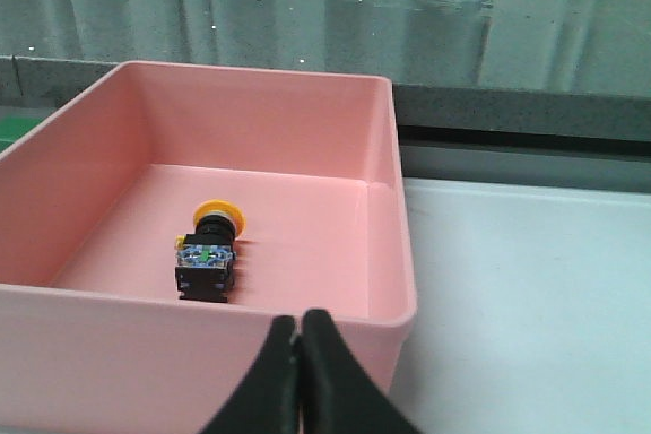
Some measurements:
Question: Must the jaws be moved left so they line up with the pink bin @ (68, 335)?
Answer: Yes.

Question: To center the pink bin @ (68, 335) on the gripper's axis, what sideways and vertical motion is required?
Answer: Left: 10.2 cm and down: 6.7 cm.

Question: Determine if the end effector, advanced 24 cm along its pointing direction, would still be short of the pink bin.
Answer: No.

